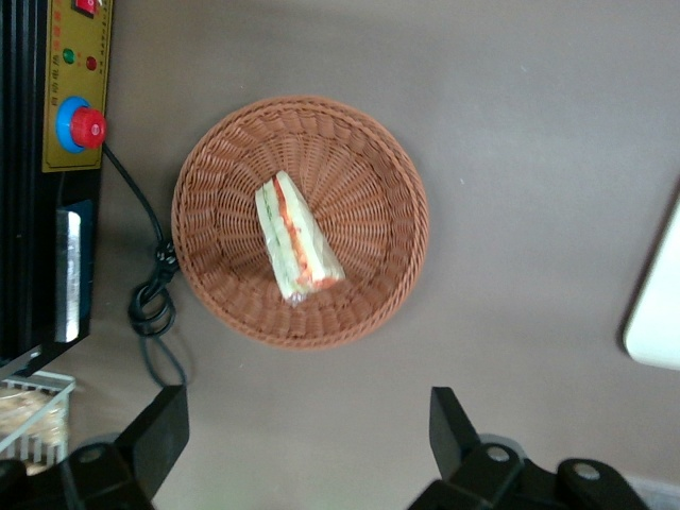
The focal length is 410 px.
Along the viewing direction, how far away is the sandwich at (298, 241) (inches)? approximately 16.9 inches
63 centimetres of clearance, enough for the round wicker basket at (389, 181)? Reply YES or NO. YES
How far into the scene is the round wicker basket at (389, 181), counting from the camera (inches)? approximately 18.9 inches
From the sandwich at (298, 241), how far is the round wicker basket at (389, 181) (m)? approximately 0.134 metres
